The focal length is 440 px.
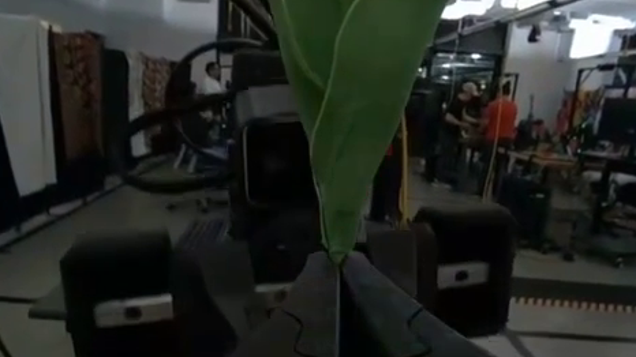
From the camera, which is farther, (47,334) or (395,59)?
(47,334)

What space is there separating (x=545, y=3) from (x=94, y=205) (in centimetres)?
479.0

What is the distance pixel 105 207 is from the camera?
4.052 metres

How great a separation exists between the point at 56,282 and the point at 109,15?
3088 millimetres

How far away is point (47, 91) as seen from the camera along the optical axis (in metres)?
3.548

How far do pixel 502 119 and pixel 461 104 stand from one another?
517mm

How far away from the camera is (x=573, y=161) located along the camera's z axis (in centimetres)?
435.2

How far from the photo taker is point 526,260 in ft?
12.491

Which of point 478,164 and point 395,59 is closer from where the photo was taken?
point 395,59

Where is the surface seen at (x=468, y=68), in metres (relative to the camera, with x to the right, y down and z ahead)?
(1.716, -1.250, 5.182)

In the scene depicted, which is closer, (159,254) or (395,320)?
(395,320)

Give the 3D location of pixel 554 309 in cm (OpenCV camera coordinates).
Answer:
(156.0, 87.0, 295.0)

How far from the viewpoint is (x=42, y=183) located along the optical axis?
11.629 ft

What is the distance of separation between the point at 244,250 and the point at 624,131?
477.3 cm

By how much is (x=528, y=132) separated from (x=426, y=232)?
522.8cm

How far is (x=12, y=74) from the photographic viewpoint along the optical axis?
3221 mm

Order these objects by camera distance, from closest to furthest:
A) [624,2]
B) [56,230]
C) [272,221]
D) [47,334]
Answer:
[272,221] < [47,334] < [56,230] < [624,2]

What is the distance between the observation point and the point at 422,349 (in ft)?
0.200

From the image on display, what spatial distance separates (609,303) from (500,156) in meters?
2.043

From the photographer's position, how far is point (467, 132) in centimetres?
515.0

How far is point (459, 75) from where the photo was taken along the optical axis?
17.125ft

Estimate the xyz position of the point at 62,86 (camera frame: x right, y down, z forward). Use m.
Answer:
(-2.199, -0.793, 3.714)

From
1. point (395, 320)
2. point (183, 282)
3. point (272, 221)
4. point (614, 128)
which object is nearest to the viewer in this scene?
point (395, 320)
